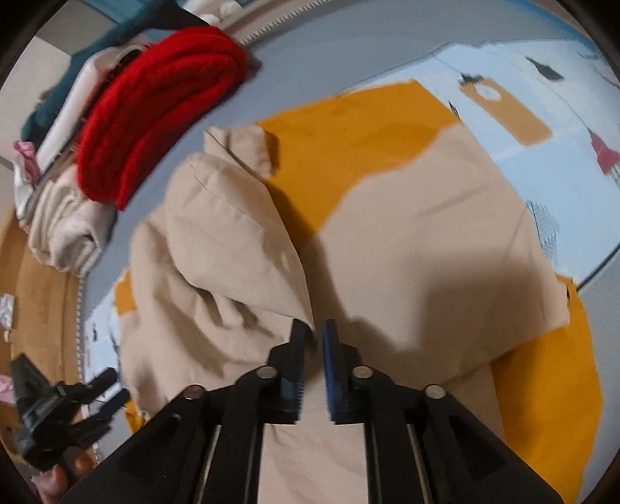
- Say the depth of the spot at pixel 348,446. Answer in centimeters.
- Approx. 12.2 centimetres.
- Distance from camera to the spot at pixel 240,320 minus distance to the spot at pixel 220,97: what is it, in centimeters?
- Approx. -23.4 centimetres.
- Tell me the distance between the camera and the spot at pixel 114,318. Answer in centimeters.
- Approx. 40.5 centimetres.
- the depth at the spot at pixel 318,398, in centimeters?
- Approx. 14.2 centimetres.
